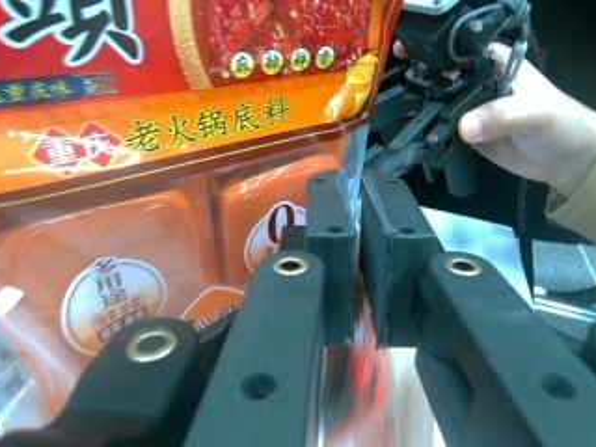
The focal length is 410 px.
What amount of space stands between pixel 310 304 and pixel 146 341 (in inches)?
1.02

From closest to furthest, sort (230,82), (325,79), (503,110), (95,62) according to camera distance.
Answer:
(95,62) → (230,82) → (325,79) → (503,110)

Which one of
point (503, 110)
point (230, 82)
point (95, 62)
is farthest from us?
point (503, 110)

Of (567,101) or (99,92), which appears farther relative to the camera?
(567,101)

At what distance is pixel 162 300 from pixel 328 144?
90 mm

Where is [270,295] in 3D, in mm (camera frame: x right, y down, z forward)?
(-5, 12, 70)

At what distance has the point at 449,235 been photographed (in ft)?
1.225

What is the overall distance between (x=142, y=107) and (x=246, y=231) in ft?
0.198

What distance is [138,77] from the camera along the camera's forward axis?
4.86 inches

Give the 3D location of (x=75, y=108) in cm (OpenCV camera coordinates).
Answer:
(-6.2, -3.2, 11.8)

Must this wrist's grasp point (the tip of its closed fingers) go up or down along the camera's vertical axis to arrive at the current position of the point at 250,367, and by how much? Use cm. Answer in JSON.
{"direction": "down", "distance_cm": 2.4}

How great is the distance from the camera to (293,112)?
0.520 ft

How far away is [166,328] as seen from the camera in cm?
6.5

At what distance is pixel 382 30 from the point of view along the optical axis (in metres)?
0.165

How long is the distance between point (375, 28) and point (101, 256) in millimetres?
133

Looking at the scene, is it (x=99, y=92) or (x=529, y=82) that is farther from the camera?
(x=529, y=82)

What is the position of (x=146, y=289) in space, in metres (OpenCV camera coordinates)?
(-0.054, 0.024, 0.147)

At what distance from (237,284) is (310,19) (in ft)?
0.348

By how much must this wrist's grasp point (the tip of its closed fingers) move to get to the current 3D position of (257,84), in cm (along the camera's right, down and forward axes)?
(-2.6, -4.5, 3.9)

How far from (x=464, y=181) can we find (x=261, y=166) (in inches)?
8.78

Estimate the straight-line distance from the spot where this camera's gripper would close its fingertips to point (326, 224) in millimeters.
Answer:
17

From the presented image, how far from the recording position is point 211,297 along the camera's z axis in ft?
0.545

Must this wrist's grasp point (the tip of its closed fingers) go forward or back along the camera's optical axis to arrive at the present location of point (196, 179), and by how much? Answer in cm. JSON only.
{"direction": "forward", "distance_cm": 3.8}

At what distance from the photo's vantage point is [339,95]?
0.547 ft

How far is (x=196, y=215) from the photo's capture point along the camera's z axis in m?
0.149

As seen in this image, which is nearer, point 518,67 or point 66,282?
point 66,282

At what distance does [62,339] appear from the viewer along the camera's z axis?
0.415ft
